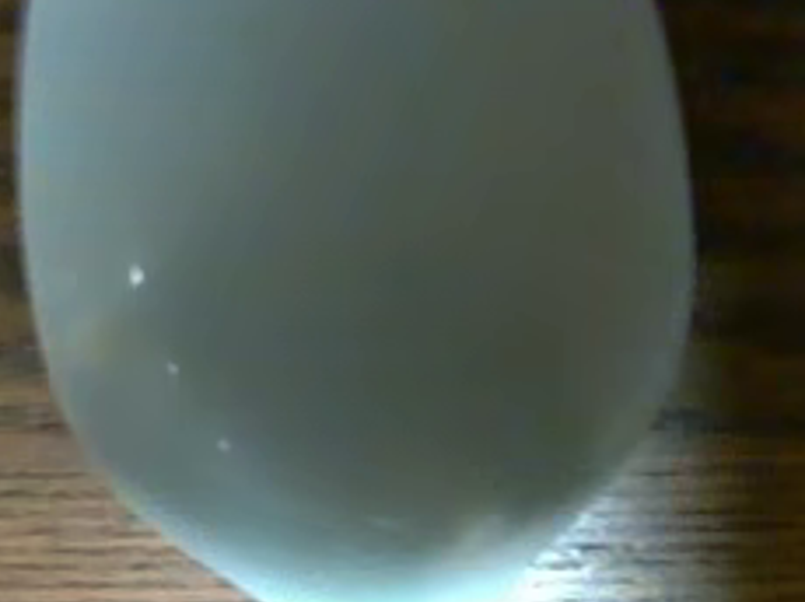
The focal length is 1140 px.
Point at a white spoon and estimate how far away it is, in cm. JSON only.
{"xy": [355, 152], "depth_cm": 5.3}
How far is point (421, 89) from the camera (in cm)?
5.2
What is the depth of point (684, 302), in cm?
6.0
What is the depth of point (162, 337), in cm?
5.8
